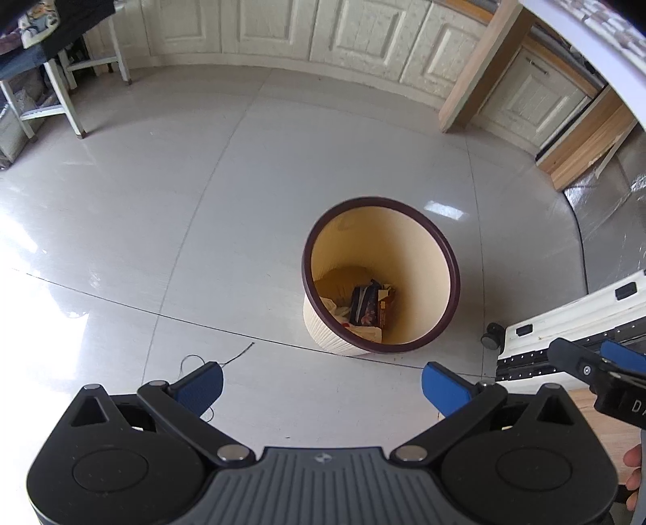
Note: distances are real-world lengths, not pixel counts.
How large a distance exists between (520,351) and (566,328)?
139mm

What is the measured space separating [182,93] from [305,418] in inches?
44.43

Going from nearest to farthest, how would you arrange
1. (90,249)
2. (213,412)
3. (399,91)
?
1. (213,412)
2. (90,249)
3. (399,91)

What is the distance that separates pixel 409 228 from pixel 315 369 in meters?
0.343

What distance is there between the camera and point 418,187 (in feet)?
2.708

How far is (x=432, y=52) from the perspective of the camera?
2.448 feet

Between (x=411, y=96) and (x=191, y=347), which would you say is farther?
(x=411, y=96)

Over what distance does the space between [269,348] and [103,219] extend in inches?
23.20

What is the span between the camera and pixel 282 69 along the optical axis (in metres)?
0.933

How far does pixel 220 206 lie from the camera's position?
712 millimetres

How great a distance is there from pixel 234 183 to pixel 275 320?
386 millimetres

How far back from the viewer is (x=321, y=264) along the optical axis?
562mm

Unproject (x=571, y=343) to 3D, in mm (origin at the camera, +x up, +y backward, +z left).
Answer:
(-31, -145, -162)

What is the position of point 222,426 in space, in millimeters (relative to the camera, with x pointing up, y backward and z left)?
(-271, -559, 206)

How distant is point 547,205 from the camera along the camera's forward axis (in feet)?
3.057

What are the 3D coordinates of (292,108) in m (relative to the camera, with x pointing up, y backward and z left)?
(0.621, -0.862, 0.098)

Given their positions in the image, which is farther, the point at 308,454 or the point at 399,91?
the point at 399,91

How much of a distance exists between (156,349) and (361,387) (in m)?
0.457

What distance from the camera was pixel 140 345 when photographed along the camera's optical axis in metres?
0.579

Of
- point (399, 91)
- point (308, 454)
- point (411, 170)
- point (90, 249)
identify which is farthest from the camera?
point (399, 91)

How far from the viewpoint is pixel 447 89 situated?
884 mm

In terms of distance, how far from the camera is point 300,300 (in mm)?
667

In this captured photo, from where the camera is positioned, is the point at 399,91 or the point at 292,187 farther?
the point at 399,91
